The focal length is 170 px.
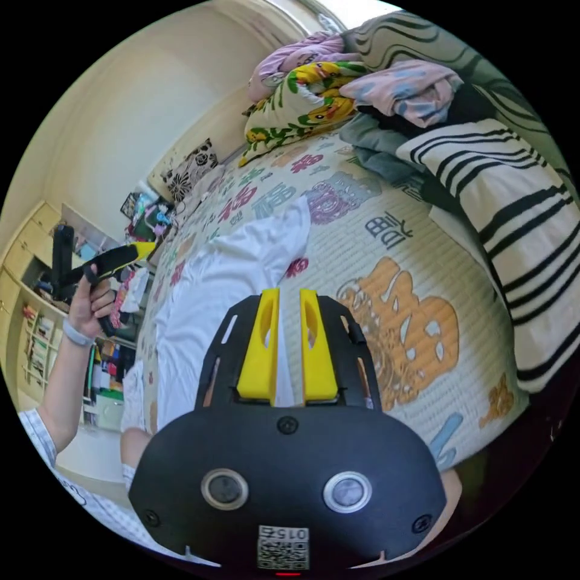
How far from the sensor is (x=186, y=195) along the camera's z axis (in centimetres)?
132.2

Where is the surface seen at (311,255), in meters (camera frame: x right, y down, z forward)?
(0.035, -0.068, 0.292)

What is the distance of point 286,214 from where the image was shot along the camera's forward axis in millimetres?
385

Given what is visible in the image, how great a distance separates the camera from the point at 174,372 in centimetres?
37.5

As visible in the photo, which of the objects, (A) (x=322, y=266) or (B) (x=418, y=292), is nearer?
(B) (x=418, y=292)

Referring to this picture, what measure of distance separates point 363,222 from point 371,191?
0.097 m

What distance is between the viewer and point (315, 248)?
293 millimetres

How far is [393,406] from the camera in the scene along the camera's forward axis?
0.471 feet

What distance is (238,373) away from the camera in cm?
6.6

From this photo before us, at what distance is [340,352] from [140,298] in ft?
5.594

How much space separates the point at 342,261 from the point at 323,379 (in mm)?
219

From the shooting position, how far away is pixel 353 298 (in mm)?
222

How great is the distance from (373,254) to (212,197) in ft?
3.826

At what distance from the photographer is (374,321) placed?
0.195m

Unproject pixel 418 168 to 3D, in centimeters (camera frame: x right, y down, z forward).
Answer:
(23.8, -23.4, 20.9)

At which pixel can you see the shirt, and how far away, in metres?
[217, 284], 0.411 metres

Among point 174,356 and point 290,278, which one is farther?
point 174,356

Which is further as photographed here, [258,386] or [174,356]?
[174,356]
